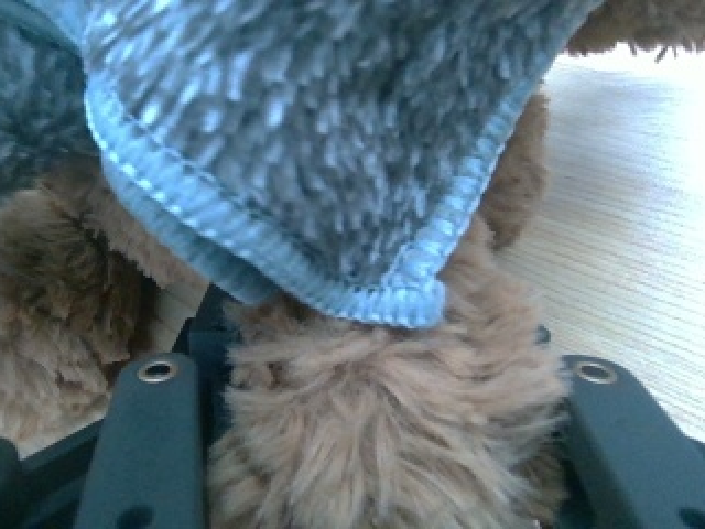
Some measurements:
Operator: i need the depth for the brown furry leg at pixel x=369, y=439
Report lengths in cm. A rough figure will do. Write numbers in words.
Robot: Six centimetres.
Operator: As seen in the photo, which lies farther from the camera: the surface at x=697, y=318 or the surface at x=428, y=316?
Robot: The surface at x=697, y=318.
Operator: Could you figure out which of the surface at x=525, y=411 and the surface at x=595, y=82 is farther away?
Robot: The surface at x=595, y=82.
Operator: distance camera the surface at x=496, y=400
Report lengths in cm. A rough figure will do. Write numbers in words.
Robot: Seven centimetres.
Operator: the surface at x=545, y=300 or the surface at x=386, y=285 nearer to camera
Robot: The surface at x=386, y=285.
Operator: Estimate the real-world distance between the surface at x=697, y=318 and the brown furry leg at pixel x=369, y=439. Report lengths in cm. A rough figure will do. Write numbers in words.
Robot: Eleven centimetres.
